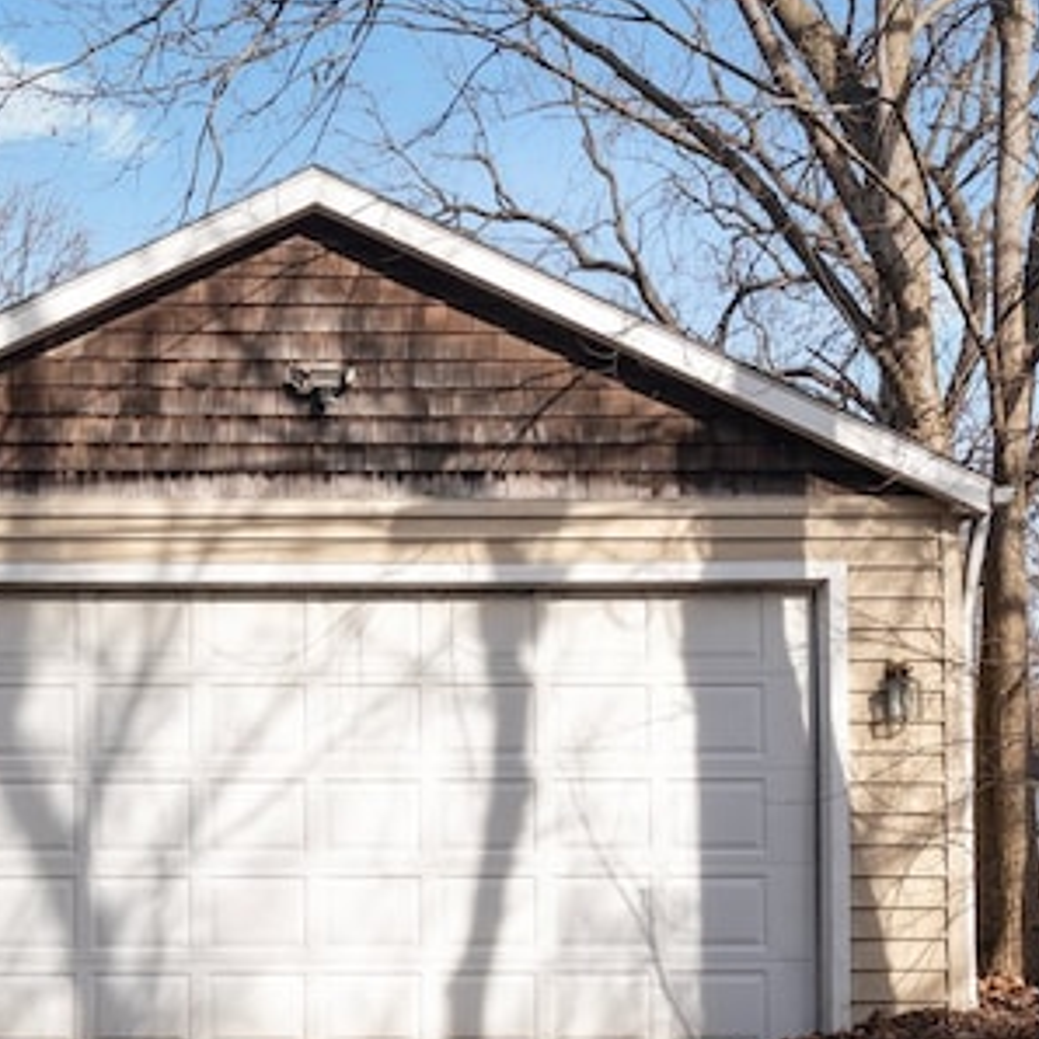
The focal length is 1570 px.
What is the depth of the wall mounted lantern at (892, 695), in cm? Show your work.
Edges: (897, 661), (890, 738)
True size ≈ 38.0 cm
Size in the image = √((897 − 890)² + (738 − 661)²) = 77 px
Distance from the camera = focal length × true size / size in the image = 1570 × 38.0 / 77 = 774.8 cm
